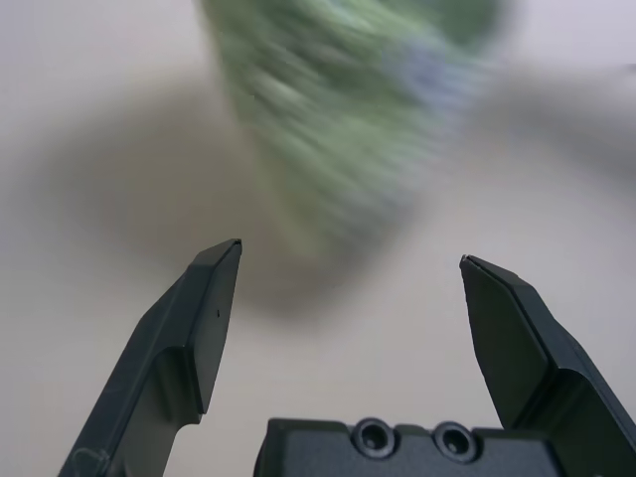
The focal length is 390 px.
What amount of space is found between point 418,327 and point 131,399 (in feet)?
0.532

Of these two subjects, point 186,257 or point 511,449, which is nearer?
point 511,449

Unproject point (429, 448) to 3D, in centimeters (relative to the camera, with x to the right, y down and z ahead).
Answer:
(1.7, 3.2, 6.0)

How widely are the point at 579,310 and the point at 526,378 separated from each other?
149 mm

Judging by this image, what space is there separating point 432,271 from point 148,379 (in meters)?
0.178

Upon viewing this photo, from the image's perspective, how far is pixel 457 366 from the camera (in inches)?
7.58

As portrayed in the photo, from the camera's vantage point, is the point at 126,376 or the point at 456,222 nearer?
the point at 126,376

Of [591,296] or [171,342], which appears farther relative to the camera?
[591,296]

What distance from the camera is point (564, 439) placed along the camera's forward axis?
8.0 cm

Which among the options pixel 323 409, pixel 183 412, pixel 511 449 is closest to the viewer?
pixel 511 449

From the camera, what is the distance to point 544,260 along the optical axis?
8.74 inches

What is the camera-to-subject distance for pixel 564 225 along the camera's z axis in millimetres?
234

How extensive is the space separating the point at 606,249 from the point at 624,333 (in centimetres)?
5.1

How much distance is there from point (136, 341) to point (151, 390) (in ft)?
0.036

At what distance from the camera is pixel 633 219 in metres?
0.232

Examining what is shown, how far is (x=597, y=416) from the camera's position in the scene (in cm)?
7.2

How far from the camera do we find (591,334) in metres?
0.195

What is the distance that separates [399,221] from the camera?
0.245 m

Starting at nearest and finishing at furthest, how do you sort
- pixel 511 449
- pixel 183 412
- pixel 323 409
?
pixel 511 449
pixel 183 412
pixel 323 409

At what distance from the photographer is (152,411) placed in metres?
0.074

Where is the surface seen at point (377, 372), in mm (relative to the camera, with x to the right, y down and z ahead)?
(29, 65, 193)

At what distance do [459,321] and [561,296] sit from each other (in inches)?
2.26

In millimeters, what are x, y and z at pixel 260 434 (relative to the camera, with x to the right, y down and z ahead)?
(-27, 91, 183)
